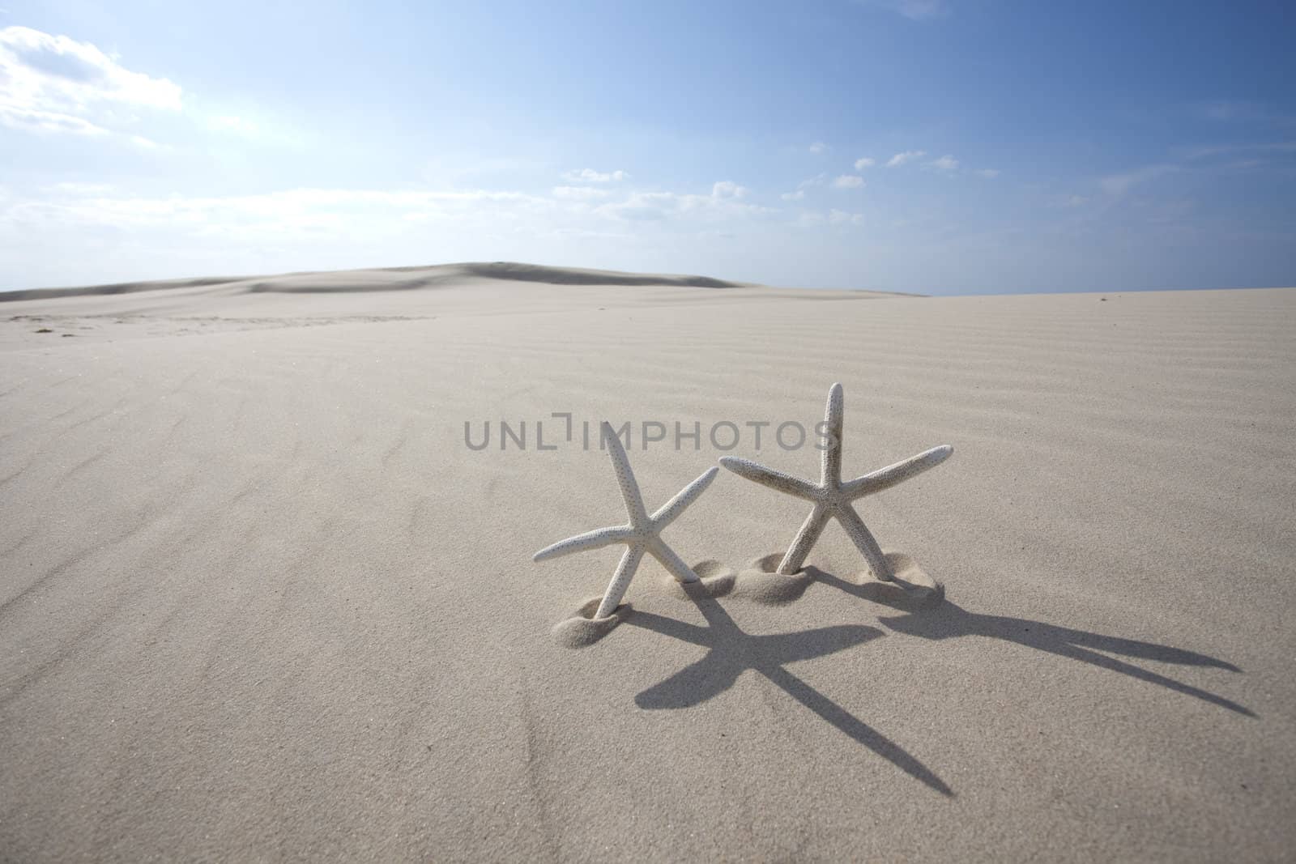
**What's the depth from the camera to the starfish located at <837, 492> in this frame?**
approx. 17.0 in

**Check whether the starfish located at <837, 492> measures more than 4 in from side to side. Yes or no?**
yes

